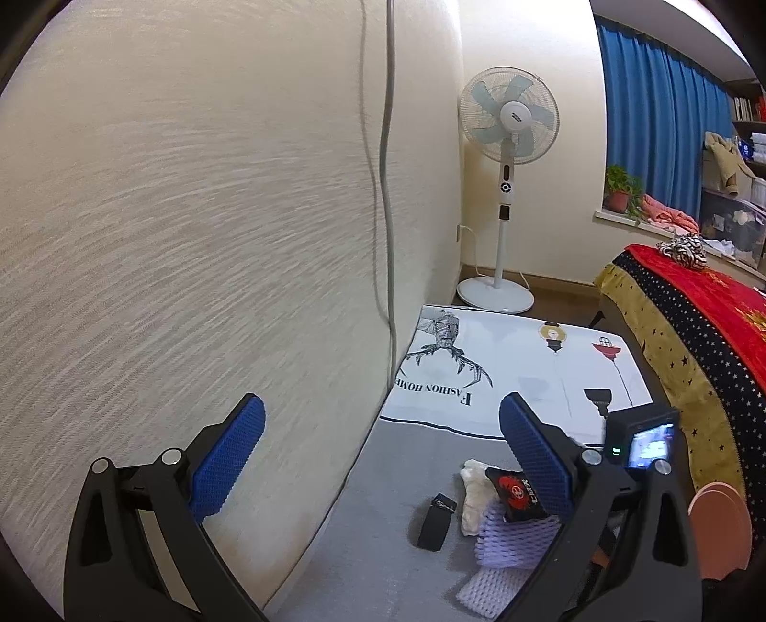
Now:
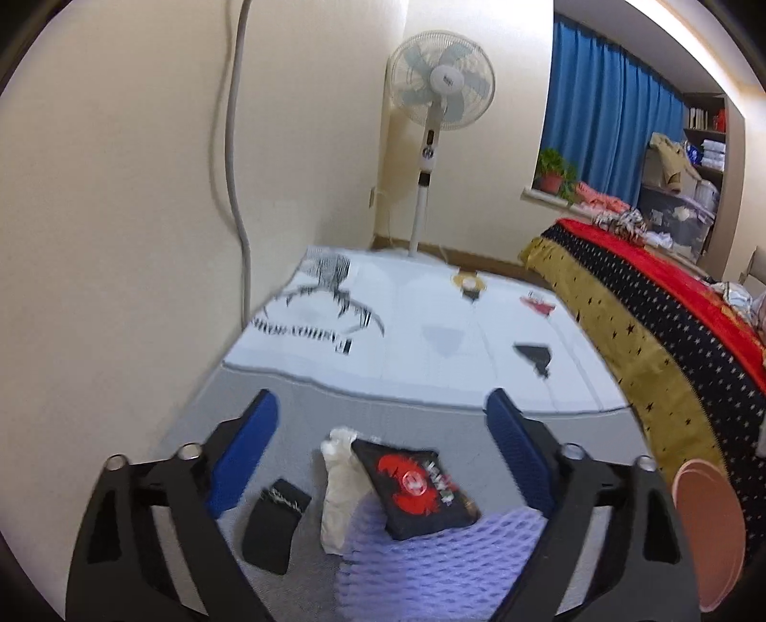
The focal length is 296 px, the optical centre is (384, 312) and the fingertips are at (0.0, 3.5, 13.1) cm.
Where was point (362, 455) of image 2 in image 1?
[491, 476]
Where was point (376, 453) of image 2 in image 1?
[498, 475]
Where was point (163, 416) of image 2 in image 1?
[344, 461]
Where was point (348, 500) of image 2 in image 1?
[480, 503]
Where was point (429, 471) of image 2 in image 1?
[525, 484]
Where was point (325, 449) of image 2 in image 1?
[463, 473]
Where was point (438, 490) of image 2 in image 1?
[530, 495]
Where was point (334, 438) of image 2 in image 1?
[468, 467]
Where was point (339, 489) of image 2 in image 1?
[474, 497]
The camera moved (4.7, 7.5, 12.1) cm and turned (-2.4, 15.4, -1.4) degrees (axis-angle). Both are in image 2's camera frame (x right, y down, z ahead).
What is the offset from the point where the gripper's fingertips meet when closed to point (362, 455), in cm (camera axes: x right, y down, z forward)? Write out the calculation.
Match in image 1: (491, 476)
Lens distortion: too large to triangulate
Depth ≈ 15.9 cm
Right of the camera ≈ -1.3 cm
Down from the camera ≈ 8.4 cm
Offset = (right, down, depth) - fingertips = (-1.3, 8.4, 15.9) - (0.0, 3.5, 13.1) = (-1.3, 4.9, 2.8) cm
Between the fingers? no
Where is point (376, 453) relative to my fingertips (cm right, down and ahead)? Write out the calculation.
Match in image 1: (498, 475)
Lens distortion: too large to triangulate
Depth ≈ 16.5 cm
Right of the camera ≈ -0.5 cm
Down from the camera ≈ 8.6 cm
Offset = (right, down, depth) - fingertips = (-0.5, 8.6, 16.5) - (0.0, 3.5, 13.1) = (-0.5, 5.1, 3.4) cm
Between the fingers? no
